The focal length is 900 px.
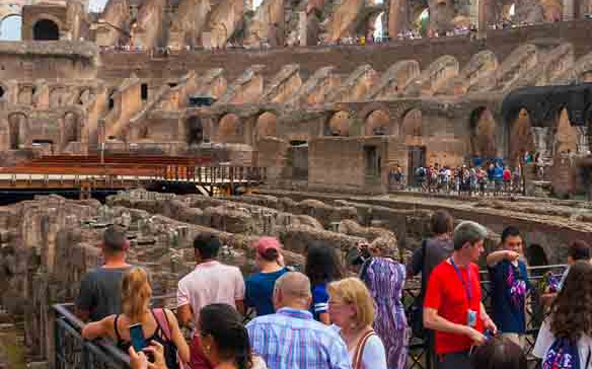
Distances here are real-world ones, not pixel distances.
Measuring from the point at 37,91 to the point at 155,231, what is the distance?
3684 cm

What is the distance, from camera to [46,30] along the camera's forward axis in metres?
60.5

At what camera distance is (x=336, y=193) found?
3035 centimetres

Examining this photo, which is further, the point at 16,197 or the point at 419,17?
the point at 419,17

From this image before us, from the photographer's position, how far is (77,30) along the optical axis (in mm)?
58953

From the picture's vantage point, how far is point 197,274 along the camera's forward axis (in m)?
6.02

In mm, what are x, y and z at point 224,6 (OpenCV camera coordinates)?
(-4454, -11413, 59451)

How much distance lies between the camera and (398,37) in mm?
50138

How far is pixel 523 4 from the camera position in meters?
47.9

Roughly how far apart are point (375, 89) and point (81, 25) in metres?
26.3

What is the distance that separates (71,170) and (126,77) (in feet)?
57.9

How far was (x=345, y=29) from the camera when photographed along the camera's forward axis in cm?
5619

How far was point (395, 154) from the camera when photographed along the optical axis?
97.5 feet

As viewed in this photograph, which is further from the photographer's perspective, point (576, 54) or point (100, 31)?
point (100, 31)

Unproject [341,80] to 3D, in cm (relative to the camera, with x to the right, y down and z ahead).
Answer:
(227, -514, 4492)

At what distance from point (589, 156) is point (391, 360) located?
18.3m

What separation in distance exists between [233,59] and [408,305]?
45737mm

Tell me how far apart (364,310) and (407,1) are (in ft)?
173

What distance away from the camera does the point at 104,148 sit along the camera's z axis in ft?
150

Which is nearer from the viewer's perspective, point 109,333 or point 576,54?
point 109,333

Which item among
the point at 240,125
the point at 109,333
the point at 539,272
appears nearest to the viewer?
the point at 109,333

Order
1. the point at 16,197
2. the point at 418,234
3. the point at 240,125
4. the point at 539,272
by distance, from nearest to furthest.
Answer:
the point at 539,272 → the point at 418,234 → the point at 16,197 → the point at 240,125

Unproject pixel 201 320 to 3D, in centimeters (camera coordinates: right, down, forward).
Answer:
(-41, 61, 412)
